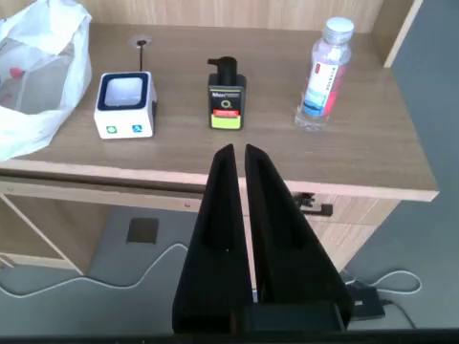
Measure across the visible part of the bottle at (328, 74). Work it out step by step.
Physical size ≈ 4.7 cm
Opposite edges: (311, 70), (340, 78)
Size in the image = √((340 - 311)² + (78 - 70)²) = 30 px
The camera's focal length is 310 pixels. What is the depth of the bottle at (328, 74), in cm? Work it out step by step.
Depth = focal length × physical size / size in the image = 310 × 4.7 / 30 = 48.6 cm
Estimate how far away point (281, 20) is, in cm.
69.7
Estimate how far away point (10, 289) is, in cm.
115.6
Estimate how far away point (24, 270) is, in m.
1.19
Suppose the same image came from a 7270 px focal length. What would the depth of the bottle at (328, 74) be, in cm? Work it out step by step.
Depth = focal length × physical size / size in the image = 7270 × 4.7 / 30 = 1139.0 cm
